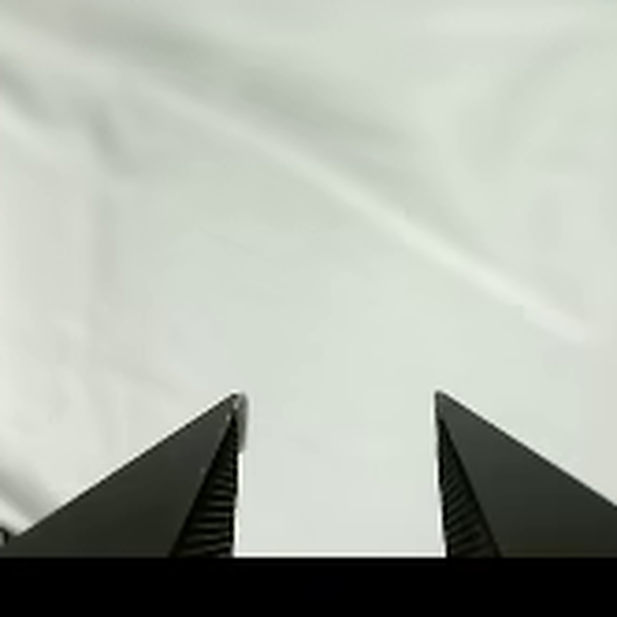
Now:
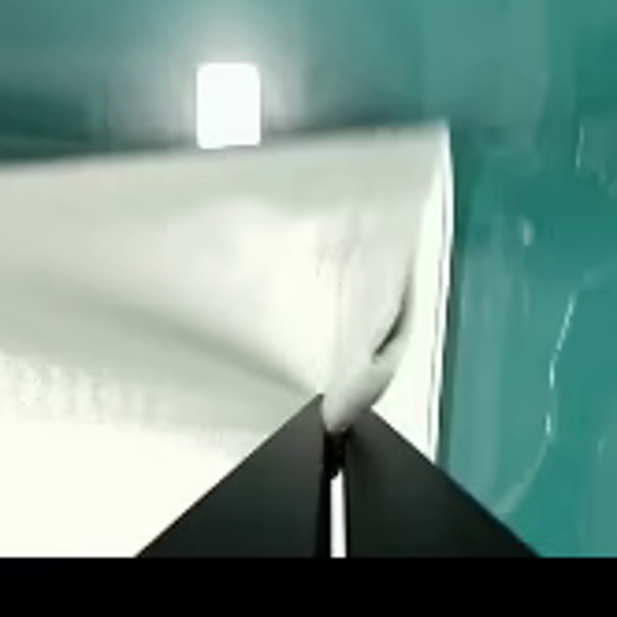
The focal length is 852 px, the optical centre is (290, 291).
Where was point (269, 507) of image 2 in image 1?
on the gripper
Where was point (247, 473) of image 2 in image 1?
on the gripper
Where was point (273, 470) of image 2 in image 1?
on the gripper
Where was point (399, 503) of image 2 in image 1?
on the gripper
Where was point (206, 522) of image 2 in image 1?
on the gripper
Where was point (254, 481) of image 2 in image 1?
on the gripper
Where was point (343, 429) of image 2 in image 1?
on the gripper
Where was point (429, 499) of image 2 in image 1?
on the gripper
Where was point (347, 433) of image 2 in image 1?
on the gripper
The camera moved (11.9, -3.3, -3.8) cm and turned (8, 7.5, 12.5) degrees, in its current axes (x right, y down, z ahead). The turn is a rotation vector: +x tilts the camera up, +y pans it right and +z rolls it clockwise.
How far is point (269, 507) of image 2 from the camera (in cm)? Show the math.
In image 1: it moves with the camera, so can't triangulate
Depth ≈ 11.6 cm
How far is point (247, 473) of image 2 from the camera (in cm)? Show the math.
In image 1: it moves with the camera, so can't triangulate
Depth ≈ 12.7 cm
